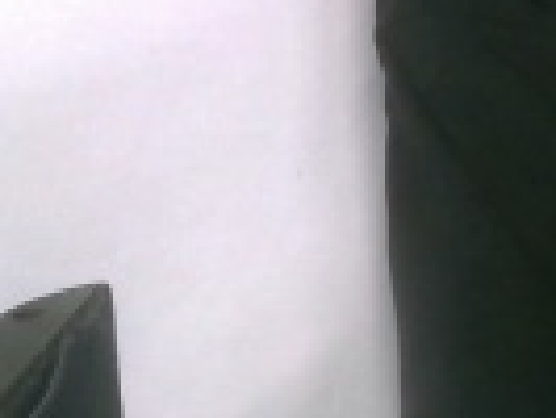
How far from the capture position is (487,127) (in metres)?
0.193

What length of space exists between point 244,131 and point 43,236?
0.148 ft

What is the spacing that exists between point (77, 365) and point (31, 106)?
0.345 feet

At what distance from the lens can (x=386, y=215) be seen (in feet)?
0.579

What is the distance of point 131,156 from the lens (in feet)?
0.584

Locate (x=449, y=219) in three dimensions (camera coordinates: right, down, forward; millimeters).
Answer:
(34, 2, 178)

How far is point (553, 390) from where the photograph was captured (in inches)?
6.36

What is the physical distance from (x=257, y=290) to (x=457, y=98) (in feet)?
0.215

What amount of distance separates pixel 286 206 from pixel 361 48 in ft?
0.159

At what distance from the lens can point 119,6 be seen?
0.662 ft

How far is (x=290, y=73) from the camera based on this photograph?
7.73 inches

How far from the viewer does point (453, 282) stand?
17.0 centimetres

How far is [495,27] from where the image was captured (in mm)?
208

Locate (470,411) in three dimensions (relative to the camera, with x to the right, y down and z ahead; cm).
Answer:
(3.3, 3.5, 15.3)

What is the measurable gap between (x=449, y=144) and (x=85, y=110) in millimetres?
73

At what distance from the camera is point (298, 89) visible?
19.4cm

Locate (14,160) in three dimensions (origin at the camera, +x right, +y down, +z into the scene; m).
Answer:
(-0.048, -0.009, 0.174)
